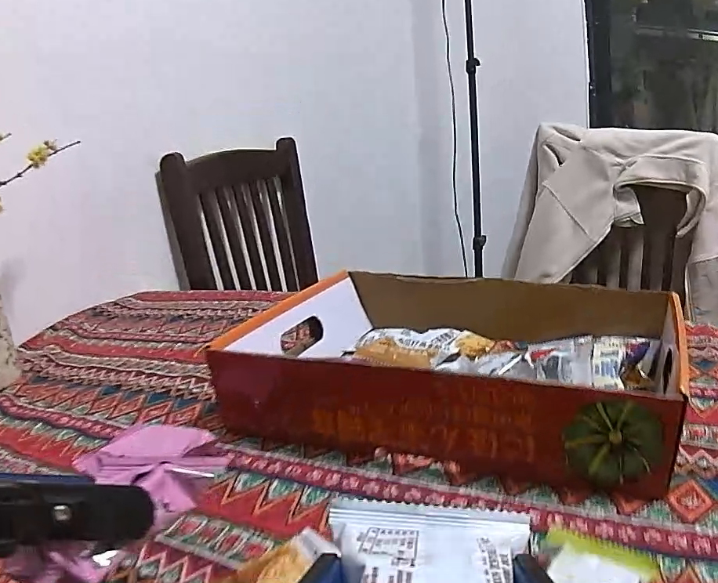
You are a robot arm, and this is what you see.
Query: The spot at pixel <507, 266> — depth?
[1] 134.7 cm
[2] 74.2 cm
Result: [1]
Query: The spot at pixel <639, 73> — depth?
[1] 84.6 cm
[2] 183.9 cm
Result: [2]
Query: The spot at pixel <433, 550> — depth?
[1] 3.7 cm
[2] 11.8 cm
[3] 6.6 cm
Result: [2]
